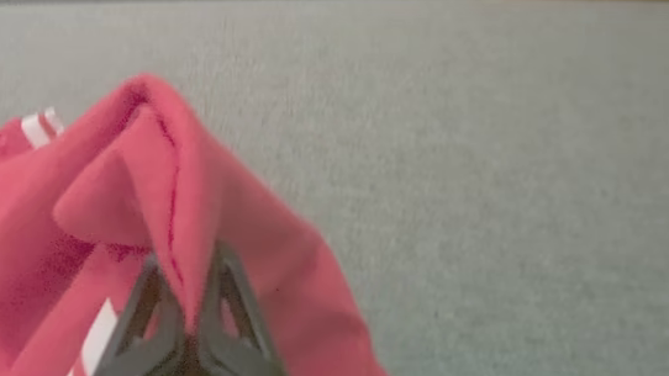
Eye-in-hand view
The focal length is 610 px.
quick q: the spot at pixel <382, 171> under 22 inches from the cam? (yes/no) Yes.
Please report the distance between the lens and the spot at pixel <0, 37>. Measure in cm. 31.0 centimeters.
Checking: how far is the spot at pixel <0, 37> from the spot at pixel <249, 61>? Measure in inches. 5.7 inches.
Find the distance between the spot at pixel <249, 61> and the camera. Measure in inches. 11.7 inches.
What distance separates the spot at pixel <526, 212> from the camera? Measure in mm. 237 millimeters.
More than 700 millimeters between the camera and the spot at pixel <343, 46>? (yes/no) No.
